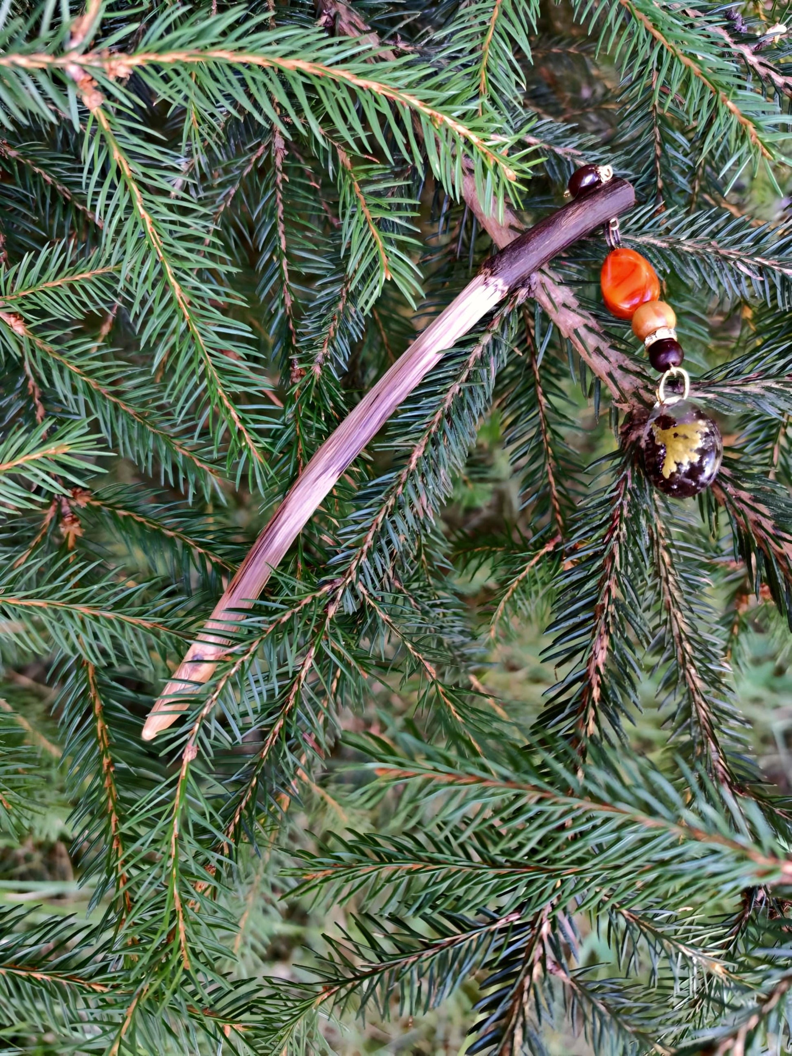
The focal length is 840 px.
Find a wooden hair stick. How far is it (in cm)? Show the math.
Position in the image: (371, 425)
Opposite edges: (143, 737), (611, 180)
Size in pixels = sqrt((611 - 143)**2 + (737 - 180)**2) = 728 px
Real size ~ 16.6 cm
Distance = focal length * real size / size in pixels = 840 * 16.6 / 728 = 19.2 cm
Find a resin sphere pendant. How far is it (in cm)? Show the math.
Position in the image: (681, 448)
Opposite edges: (674, 397), (688, 497)
Size in pixels = sqrt((688 - 674)**2 + (497 - 397)**2) = 101 px
Real size ~ 2.1 cm
Distance = focal length * real size / size in pixels = 840 * 2.1 / 101 = 17.5 cm
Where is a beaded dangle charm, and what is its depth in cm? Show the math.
Position in the image: (654, 323)
Opposite edges: (590, 165), (698, 491)
Size in pixels = sqrt((698 - 590)**2 + (491 - 165)**2) = 343 px
Real size ~ 7.5 cm
Distance = focal length * real size / size in pixels = 840 * 7.5 / 343 = 18.4 cm
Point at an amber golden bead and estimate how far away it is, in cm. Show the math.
Position in the image: (627, 282)
Opposite edges: (627, 249), (627, 318)
Size in pixels = 318 - 249 = 69 px
Real size ~ 1.6 cm
Distance = focal length * real size / size in pixels = 840 * 1.6 / 69 = 19.5 cm
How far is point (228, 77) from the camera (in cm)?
15.5
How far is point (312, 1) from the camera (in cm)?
20.2
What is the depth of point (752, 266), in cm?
20.0
